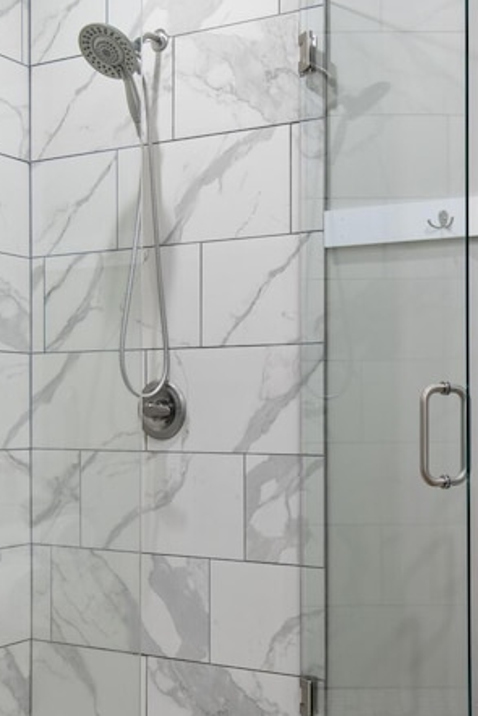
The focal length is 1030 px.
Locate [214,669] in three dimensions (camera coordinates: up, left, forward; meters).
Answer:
(-0.82, 0.06, 2.69)

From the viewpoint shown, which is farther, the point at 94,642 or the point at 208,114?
the point at 208,114

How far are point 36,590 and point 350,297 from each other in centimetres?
103

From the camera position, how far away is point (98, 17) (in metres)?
1.96

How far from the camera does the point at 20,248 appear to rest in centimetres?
182

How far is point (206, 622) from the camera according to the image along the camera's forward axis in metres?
2.71

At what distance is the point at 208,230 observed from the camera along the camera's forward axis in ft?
9.01

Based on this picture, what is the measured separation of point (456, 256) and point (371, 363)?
37cm

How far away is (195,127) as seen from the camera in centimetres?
279

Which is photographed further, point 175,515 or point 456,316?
point 175,515

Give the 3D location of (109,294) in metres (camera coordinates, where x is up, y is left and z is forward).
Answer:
(0.12, 0.25, 2.01)

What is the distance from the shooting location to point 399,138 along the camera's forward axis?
223 cm

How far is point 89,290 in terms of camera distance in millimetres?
1944

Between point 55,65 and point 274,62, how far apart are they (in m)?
0.94

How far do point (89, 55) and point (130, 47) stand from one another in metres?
0.16

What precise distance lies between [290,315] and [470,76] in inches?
28.3

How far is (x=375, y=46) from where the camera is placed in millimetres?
2311

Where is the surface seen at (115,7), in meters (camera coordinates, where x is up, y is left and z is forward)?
(0.67, 0.23, 2.02)

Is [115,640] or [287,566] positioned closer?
[115,640]

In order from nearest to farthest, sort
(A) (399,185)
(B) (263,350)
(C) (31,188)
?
(C) (31,188) < (A) (399,185) < (B) (263,350)

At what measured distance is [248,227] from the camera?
106 inches

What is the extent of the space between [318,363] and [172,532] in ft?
2.08

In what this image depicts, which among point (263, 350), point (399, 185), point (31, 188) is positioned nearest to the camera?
point (31, 188)
